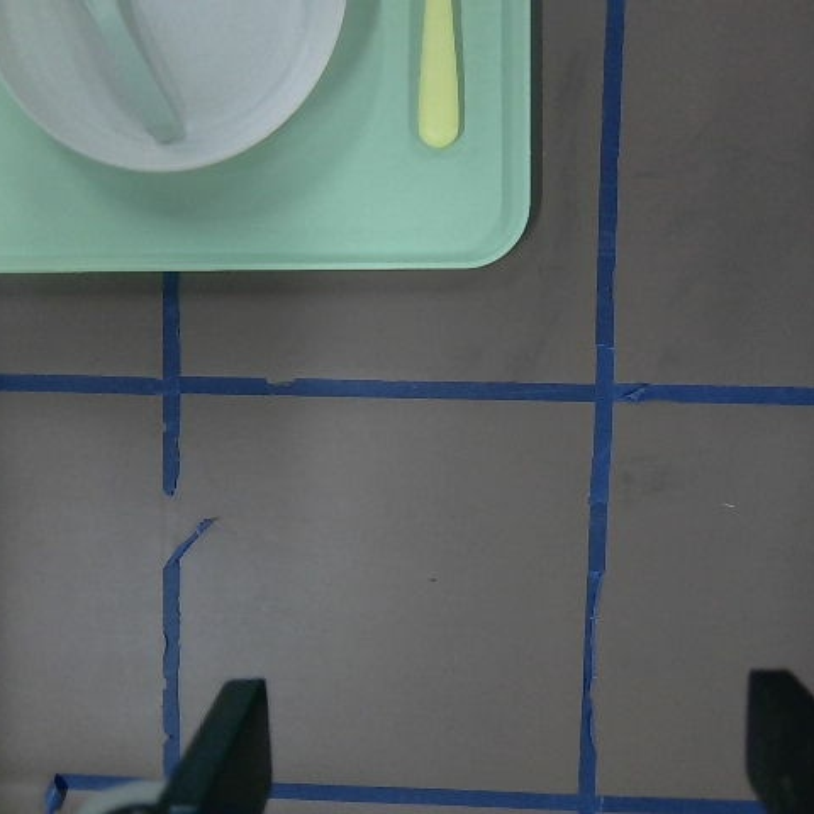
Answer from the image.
Q1. How far the fingers are from the plate at 239,87? Report lengths in mm. Roughly is fine. Spell it out.
A1. Three hundred seventy-nine millimetres

